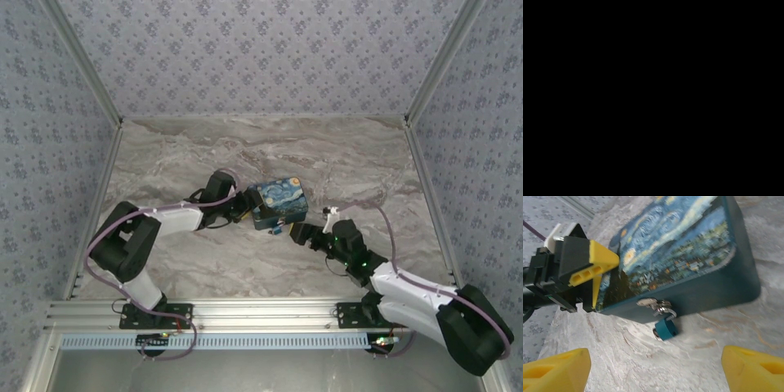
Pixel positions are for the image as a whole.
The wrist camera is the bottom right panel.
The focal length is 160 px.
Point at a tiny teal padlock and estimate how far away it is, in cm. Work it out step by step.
Pixel: (665, 328)
Edge pixels: (659, 320), (669, 338)
Span in the image = √((669 - 659)² + (338 - 320)²) = 21 px
Physical span ≈ 2.3 cm
Distance = focal length · physical span / span in the image = 160 · 2.3 / 21 = 17.5 cm
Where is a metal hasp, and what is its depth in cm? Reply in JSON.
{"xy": [652, 303], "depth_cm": 15.1}
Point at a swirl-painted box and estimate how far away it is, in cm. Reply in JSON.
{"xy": [686, 249], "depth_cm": 12.5}
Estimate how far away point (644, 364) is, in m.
0.211
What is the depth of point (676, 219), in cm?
14.8
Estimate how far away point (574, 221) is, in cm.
75.9
